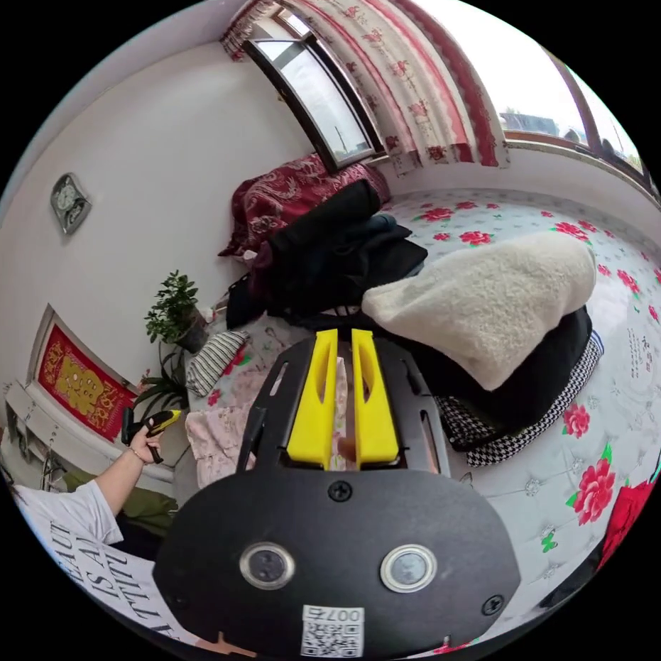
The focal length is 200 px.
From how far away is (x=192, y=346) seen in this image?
3.409ft

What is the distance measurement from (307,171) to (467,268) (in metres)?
1.46

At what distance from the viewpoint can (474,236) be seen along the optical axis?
2.234 feet

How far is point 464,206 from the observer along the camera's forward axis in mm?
880

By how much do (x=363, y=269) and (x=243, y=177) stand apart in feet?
5.07

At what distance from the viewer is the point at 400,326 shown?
259mm

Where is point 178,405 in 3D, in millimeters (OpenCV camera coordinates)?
(-1177, 564, 1218)

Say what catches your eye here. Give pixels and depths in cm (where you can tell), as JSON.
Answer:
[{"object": "cream fleece", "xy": [488, 295], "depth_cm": 15.5}, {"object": "red garment", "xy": [630, 515]}, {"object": "skirt", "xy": [218, 429], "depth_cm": 59.4}]

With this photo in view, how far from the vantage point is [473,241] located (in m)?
0.66

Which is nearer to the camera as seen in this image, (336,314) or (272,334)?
(336,314)

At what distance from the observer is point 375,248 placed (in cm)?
40.2

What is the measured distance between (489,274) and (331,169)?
1.48 metres

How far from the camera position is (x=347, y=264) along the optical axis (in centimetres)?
38.9

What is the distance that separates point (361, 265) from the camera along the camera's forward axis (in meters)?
0.38

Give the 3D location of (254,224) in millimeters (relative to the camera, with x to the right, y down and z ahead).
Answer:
(-488, -685, 1132)

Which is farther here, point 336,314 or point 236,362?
point 236,362

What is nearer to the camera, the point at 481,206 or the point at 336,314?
the point at 336,314

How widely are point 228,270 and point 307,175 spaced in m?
0.91
